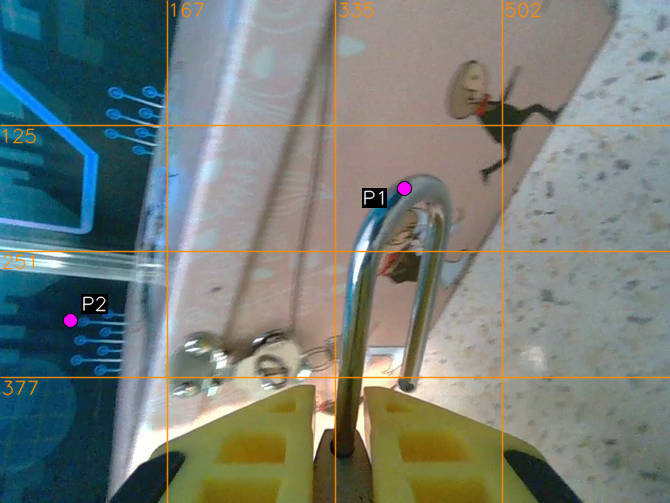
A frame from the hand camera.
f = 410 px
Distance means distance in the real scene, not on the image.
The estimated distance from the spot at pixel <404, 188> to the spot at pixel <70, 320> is 859 mm.
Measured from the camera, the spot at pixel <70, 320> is 754 mm away.
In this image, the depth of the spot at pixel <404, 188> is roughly 72 mm.
